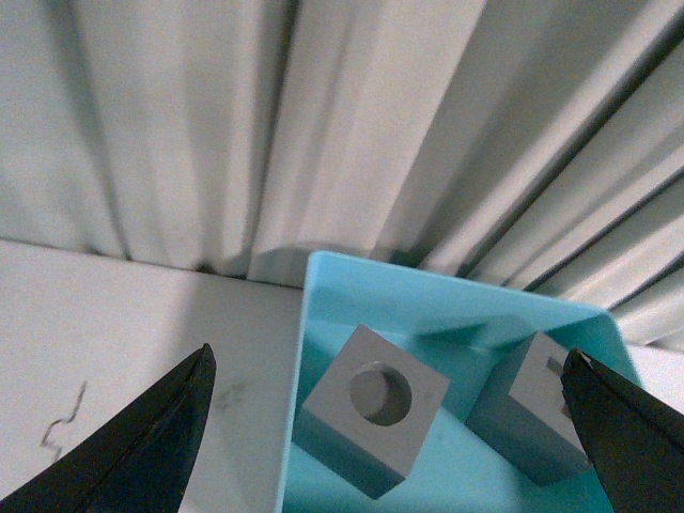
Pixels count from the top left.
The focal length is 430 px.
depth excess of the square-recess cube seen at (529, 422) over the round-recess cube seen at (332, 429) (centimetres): 6
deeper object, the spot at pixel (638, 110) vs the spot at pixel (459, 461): spot at pixel (459, 461)
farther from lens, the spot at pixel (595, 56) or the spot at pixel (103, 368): spot at pixel (103, 368)
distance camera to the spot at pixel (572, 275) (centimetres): 43
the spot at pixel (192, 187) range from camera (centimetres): 34
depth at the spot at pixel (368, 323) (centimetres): 45
